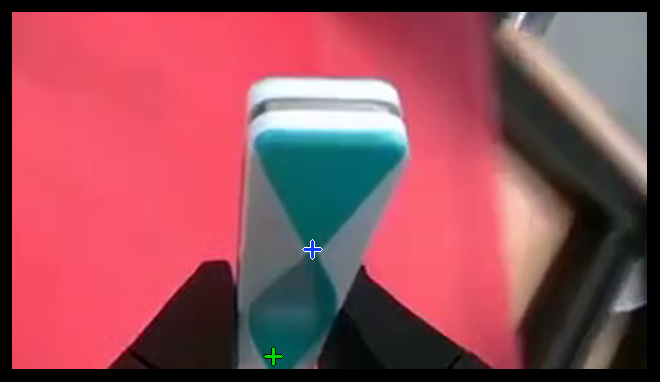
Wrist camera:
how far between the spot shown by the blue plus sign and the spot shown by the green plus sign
0.023 metres

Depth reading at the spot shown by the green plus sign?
0.094 metres

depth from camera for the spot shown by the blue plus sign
0.078 metres

